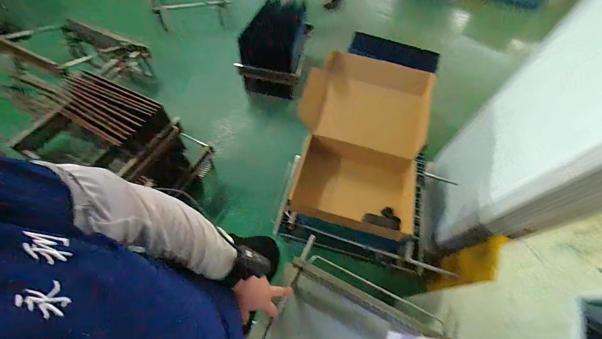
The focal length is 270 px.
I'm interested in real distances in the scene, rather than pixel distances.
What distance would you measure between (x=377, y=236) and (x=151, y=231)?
705mm

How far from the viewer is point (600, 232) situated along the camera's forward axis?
16.38 inches

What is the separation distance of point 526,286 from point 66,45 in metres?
2.116

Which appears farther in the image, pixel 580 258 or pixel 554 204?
pixel 554 204

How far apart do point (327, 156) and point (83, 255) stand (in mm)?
795

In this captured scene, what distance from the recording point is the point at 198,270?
442 millimetres

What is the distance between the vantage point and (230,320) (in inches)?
17.27

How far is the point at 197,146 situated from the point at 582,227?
146.1 cm

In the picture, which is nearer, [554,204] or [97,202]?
[97,202]

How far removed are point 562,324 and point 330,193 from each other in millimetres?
641

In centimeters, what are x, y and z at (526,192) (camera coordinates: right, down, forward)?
(70.7, 7.2, 83.6)

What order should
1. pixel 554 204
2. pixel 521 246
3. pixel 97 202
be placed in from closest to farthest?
1. pixel 97 202
2. pixel 521 246
3. pixel 554 204

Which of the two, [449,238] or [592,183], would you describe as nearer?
[592,183]

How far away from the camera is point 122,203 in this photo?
30.7 centimetres

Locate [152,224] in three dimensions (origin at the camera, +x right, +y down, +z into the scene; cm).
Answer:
(-19.2, 7.1, 34.3)

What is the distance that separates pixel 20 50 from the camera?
3.815 ft

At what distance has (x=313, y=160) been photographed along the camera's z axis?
100.2 centimetres

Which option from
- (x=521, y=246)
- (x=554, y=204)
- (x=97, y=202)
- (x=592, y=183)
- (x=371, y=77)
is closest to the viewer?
(x=97, y=202)

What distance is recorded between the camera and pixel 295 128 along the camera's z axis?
1731 millimetres

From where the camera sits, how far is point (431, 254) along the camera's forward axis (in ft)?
4.274

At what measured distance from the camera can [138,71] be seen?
5.140ft

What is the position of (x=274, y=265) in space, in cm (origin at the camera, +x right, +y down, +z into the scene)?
(-9.2, 32.6, 90.5)

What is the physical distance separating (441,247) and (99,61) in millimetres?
2016
